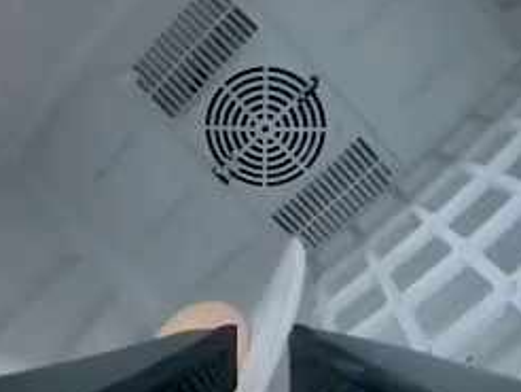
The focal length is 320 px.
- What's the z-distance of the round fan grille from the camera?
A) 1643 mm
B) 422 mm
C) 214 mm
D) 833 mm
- C) 214 mm
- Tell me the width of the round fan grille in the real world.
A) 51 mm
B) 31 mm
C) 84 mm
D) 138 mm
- C) 84 mm
